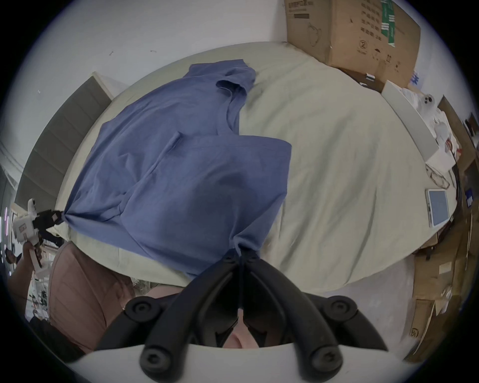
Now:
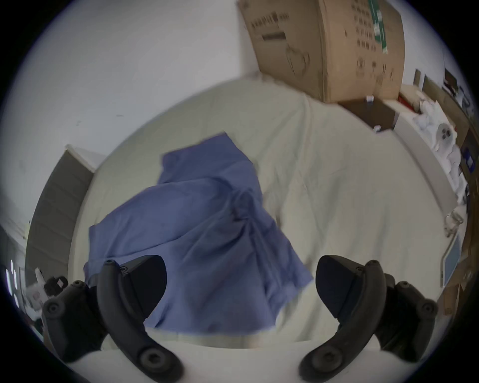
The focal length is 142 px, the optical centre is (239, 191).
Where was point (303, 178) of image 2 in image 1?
[289, 82]
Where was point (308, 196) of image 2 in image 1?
[289, 87]
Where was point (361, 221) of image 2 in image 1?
[327, 106]
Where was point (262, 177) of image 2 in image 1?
[261, 78]
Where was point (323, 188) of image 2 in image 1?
[302, 87]
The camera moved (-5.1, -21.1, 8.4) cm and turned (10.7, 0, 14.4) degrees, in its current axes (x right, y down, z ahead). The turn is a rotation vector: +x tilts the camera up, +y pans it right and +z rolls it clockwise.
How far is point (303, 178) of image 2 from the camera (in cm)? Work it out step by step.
In image 1: (289, 82)
Lens distortion: too large to triangulate
Depth by eye ≈ 22.5 cm
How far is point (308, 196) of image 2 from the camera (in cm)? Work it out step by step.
In image 1: (289, 87)
Lens distortion: too large to triangulate
Depth by eye ≈ 20.6 cm
